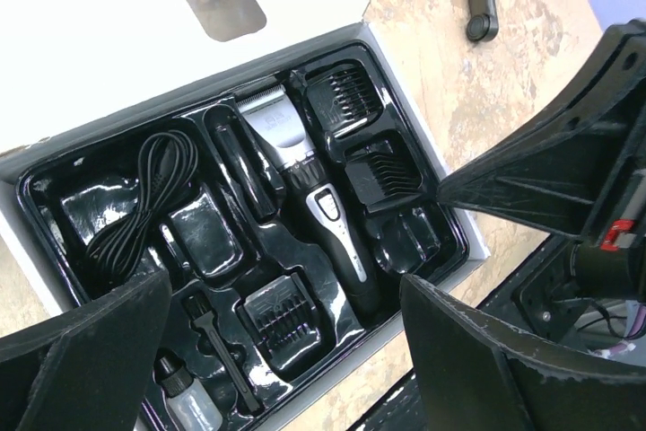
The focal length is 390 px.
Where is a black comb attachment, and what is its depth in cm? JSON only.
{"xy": [344, 99], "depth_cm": 28.5}
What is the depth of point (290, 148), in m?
0.267
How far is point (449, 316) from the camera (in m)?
0.099
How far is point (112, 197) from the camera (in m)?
0.239
